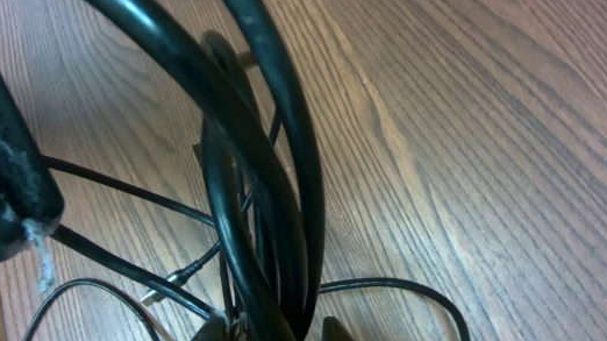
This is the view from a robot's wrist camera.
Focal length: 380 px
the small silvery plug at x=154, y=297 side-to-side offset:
left 3.9 in
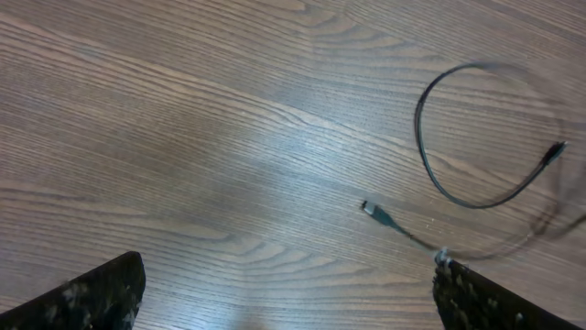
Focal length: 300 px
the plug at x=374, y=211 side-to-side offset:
right 4.0 in
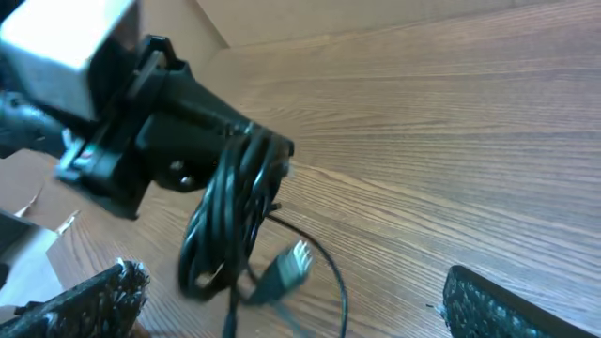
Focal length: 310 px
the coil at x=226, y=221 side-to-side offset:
left 1.1 in
